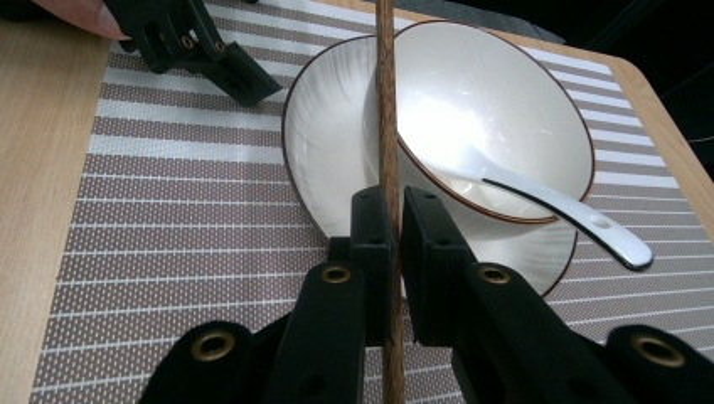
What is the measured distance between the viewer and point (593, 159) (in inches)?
6.79

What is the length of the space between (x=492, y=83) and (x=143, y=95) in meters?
0.190

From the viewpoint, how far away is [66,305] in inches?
5.67

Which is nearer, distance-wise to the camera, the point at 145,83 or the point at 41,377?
the point at 41,377

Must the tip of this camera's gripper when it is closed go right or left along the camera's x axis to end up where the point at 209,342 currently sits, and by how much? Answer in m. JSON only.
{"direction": "left", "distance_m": 0.033}

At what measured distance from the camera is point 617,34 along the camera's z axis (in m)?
1.083

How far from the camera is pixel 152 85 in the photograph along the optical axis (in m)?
0.201

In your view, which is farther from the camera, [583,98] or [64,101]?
[583,98]

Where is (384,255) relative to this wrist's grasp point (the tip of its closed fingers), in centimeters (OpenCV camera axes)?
(-0.3, 0.3, -3.4)

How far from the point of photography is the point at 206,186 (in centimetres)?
18.5

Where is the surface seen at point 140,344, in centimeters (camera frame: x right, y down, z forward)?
(-8.6, 5.7, 14.6)

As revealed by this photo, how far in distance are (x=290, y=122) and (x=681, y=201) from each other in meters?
0.344

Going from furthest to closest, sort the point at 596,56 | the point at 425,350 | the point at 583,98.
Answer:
the point at 596,56 → the point at 583,98 → the point at 425,350

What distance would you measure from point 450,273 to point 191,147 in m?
0.163

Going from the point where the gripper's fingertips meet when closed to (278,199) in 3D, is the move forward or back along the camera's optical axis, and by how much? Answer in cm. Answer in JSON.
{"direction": "forward", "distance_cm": 8.2}

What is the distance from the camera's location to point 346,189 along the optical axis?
202 mm

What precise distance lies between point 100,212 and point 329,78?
0.136 metres

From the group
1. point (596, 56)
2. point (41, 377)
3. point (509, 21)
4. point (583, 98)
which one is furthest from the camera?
point (509, 21)

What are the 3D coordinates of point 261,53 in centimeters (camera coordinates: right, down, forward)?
(-6.1, -9.8, 23.8)

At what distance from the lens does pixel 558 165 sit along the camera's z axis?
0.596 feet

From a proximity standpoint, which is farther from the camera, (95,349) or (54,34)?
(54,34)

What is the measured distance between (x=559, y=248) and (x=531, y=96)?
0.085 metres

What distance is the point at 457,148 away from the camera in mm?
201

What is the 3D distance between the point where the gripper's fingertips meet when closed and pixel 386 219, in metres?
0.024

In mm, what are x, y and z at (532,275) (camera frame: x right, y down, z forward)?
(96, 39, 196)

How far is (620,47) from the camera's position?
112.2cm

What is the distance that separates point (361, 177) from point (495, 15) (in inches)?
48.80
